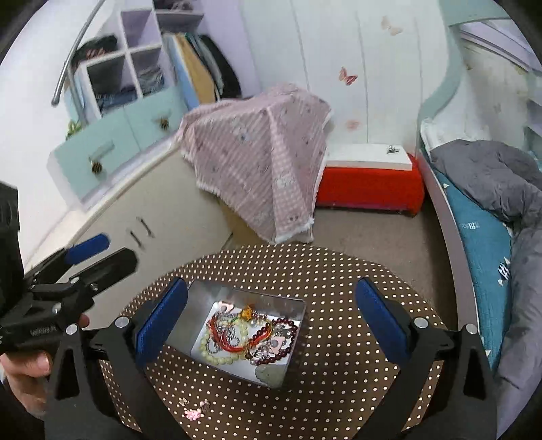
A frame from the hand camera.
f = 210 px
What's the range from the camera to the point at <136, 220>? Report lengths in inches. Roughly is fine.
28 inches
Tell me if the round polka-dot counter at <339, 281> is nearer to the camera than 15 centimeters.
No
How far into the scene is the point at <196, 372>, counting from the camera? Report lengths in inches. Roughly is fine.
8 inches
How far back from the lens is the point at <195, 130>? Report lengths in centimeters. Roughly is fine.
87 centimeters
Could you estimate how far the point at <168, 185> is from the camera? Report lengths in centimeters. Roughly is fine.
86 centimeters
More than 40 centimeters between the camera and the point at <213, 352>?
No
